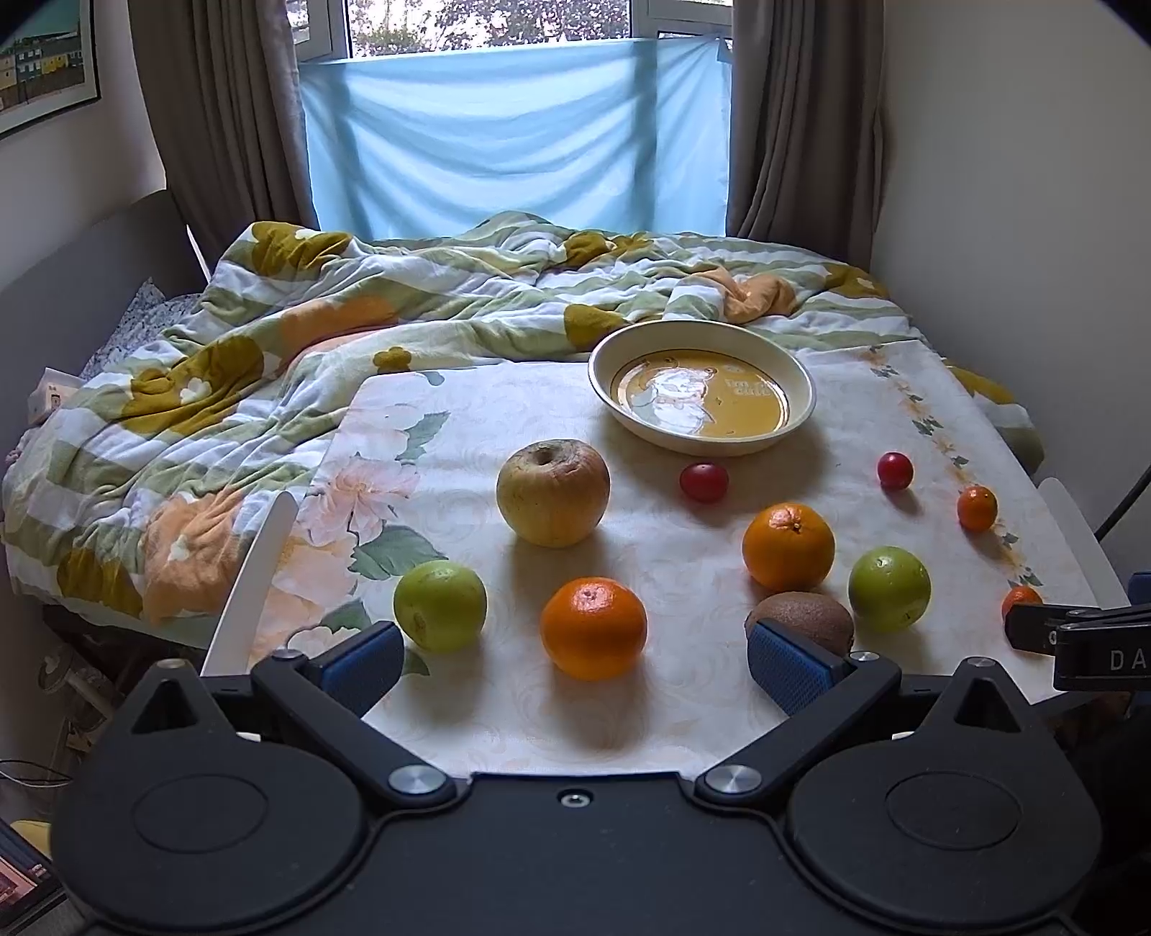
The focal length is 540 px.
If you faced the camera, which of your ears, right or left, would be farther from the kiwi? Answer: Right.
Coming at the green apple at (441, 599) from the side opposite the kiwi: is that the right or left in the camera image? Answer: Left.
